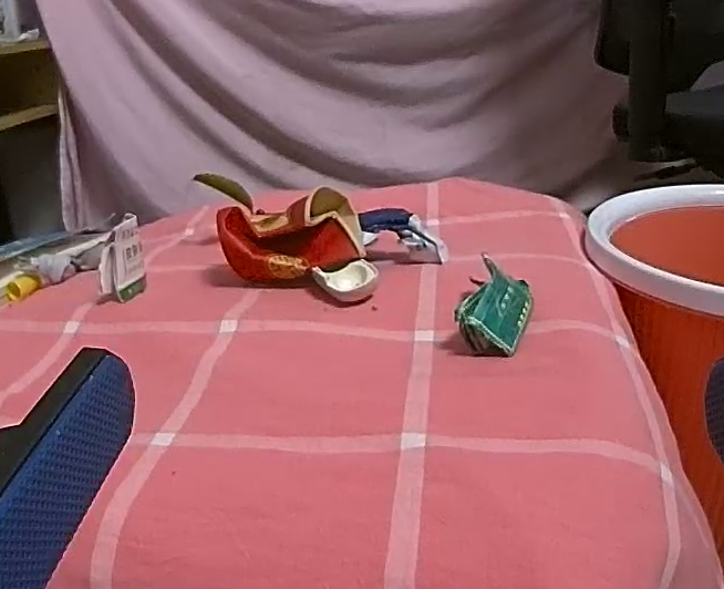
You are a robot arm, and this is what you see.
Question: Could you estimate how far point column 352, row 398 is from the camera? Report lengths in millimetres.
Answer: About 301mm.

Question: Do you have the crumpled red wrapper in sight? (yes/no)
Answer: Yes.

Question: Find a small folded carton and give the pixel.
Answer: column 124, row 267

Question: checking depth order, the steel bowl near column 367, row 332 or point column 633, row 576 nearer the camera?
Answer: No steel bowl in view.

